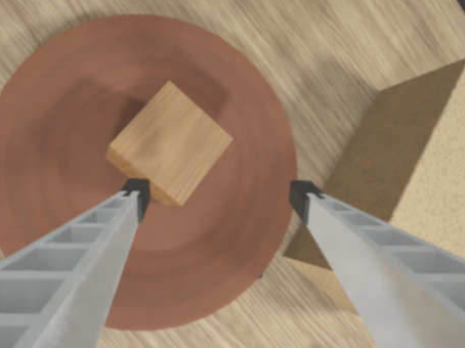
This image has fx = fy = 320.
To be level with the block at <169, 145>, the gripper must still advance 38 millimetres.
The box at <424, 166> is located 147 millimetres from the end effector's fingertips.
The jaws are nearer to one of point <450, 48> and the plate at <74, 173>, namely the plate at <74, 173>.
